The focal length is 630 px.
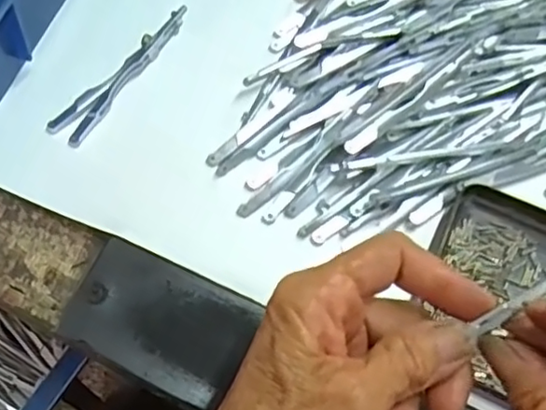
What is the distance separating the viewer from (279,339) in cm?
21.2

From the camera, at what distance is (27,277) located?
0.296 metres

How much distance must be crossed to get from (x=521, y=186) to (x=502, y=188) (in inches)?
0.42

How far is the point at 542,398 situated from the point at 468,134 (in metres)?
0.166

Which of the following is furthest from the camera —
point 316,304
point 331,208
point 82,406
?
point 82,406

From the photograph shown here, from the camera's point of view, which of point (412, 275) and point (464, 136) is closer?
point (412, 275)

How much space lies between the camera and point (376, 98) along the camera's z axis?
347mm

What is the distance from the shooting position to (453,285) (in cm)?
23.0

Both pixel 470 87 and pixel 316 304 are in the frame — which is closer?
pixel 316 304

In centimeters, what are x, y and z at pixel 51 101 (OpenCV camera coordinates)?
(-12.1, -5.7, 33.3)

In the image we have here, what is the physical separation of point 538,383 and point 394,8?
0.228 metres

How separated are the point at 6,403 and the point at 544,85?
389mm

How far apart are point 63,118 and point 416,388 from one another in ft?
0.724

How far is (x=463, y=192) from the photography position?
1.108 ft

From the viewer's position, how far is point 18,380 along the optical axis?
1.363 ft

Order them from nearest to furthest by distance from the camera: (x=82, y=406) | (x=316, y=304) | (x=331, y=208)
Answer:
(x=316, y=304), (x=331, y=208), (x=82, y=406)

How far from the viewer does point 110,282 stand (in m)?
0.288

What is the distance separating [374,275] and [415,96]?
0.152m

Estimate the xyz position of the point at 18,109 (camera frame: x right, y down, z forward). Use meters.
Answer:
(-0.139, -0.052, 0.331)

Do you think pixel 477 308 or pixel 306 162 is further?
pixel 306 162

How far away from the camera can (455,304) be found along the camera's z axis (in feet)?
0.760

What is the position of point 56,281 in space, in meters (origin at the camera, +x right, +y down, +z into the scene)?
(-0.106, 0.038, 0.298)

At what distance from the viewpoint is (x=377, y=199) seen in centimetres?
33.0
